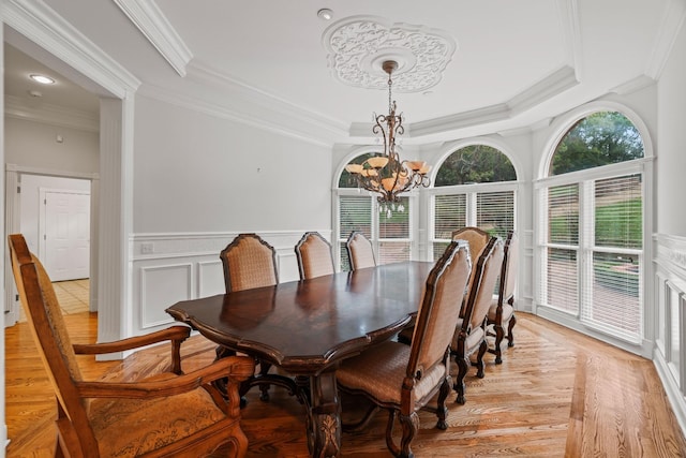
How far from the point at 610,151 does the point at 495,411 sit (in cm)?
305

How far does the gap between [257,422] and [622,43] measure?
12.1 feet

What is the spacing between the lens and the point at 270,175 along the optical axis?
427 centimetres

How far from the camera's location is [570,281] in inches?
151

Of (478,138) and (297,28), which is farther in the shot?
(478,138)

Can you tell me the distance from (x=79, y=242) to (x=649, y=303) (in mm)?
9616

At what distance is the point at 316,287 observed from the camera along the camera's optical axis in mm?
2453

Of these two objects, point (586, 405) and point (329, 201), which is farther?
point (329, 201)

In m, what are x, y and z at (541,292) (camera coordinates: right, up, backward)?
(2.68, -0.85, -4.24)

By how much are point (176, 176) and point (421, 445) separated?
327cm

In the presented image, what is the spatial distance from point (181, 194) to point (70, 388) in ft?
8.90

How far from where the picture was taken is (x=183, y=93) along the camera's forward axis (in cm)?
333

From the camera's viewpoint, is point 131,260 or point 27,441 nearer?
point 27,441

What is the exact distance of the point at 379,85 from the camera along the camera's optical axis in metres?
3.37

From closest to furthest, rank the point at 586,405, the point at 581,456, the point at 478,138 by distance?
the point at 581,456 < the point at 586,405 < the point at 478,138

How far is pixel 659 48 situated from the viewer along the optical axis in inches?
92.8

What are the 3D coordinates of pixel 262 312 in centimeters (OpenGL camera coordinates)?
(-45, -47, -177)

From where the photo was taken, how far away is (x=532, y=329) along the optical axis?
3697 mm

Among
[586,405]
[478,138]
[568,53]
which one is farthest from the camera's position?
[478,138]

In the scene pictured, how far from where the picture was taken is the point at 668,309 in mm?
2424

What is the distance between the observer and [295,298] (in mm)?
2104

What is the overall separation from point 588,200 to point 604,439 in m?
2.70

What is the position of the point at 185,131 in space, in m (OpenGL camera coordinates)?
(-1.71, 1.06, -3.43)
